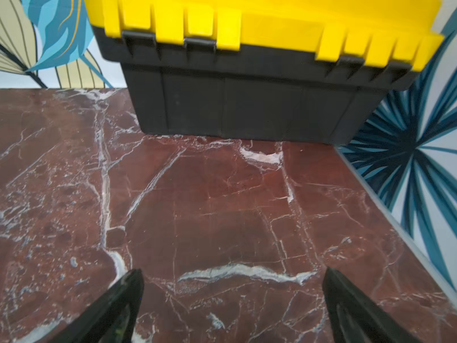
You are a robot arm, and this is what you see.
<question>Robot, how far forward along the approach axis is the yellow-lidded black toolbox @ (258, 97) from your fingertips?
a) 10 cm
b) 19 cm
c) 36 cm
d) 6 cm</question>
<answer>b</answer>
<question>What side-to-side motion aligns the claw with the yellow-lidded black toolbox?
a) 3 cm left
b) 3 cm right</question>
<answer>b</answer>
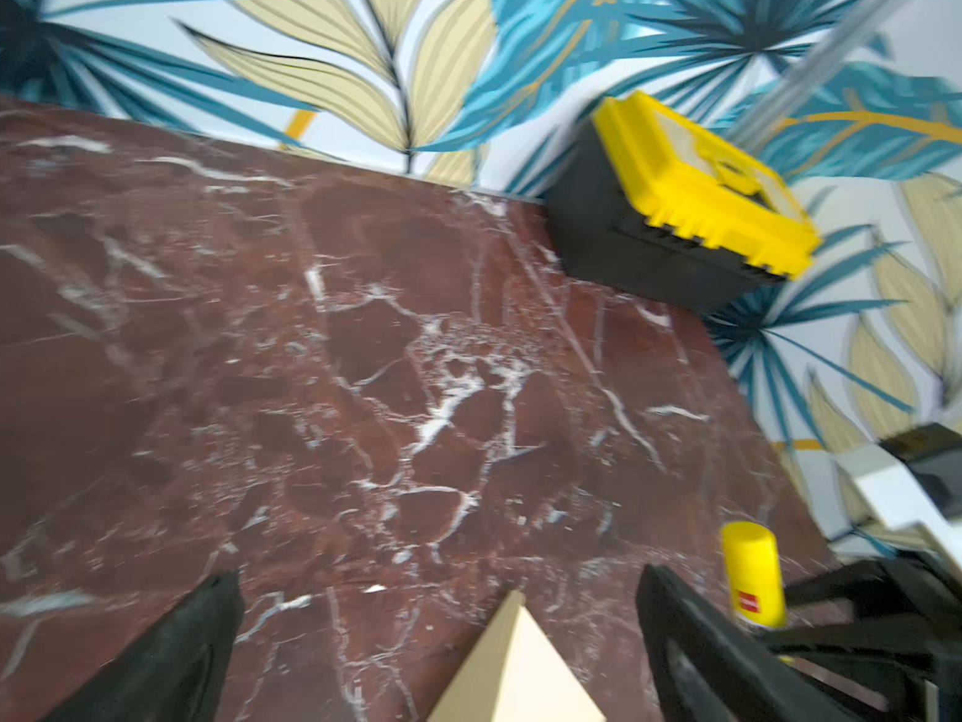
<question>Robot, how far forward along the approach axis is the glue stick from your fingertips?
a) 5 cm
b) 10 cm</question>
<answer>b</answer>
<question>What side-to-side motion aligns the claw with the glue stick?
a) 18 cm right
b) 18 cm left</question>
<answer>a</answer>
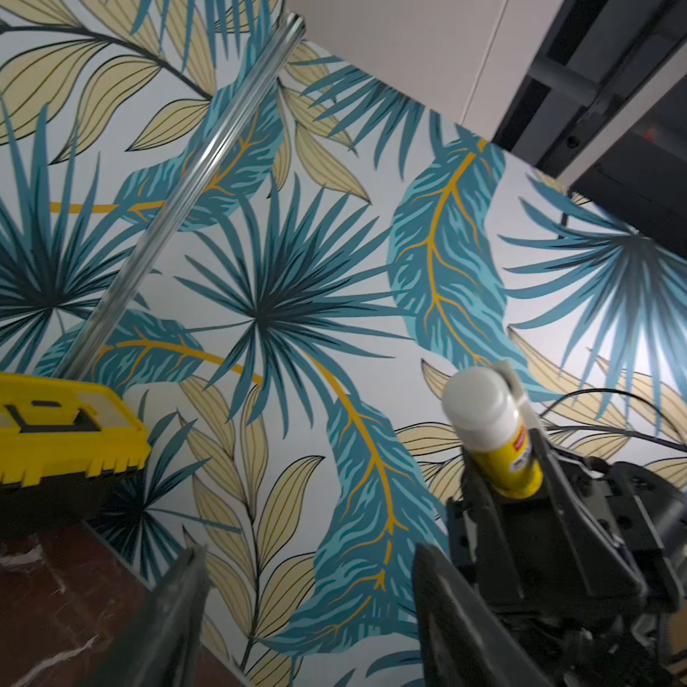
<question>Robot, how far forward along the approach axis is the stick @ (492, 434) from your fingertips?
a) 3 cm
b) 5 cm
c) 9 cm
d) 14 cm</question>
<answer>b</answer>
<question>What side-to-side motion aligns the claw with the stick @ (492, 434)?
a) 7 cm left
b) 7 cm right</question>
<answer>b</answer>
